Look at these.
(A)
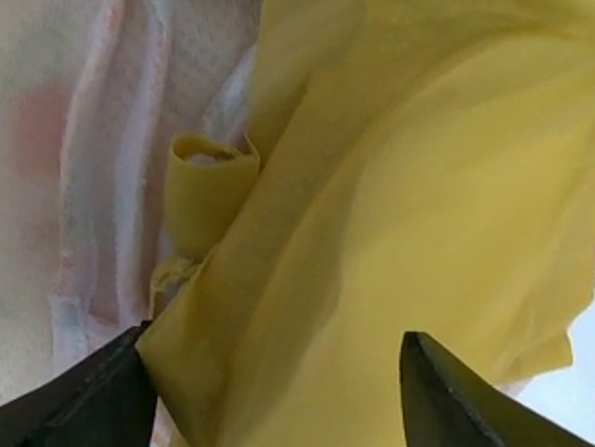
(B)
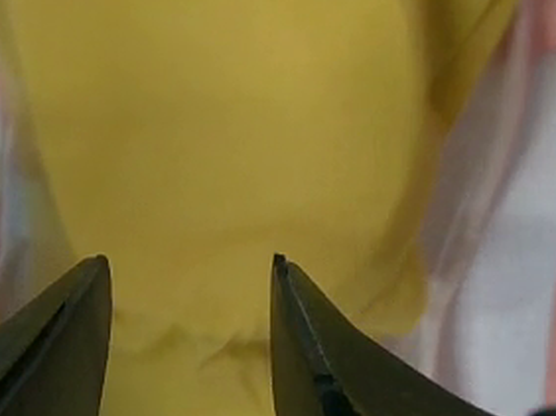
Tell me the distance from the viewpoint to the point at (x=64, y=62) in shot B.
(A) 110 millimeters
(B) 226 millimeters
B
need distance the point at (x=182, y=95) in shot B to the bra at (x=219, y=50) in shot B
16 millimeters
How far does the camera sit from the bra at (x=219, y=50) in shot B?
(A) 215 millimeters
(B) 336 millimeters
A
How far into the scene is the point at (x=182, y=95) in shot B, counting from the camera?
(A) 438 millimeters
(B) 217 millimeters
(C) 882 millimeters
B
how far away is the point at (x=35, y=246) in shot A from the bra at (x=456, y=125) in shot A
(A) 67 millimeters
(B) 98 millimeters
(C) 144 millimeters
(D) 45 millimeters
B
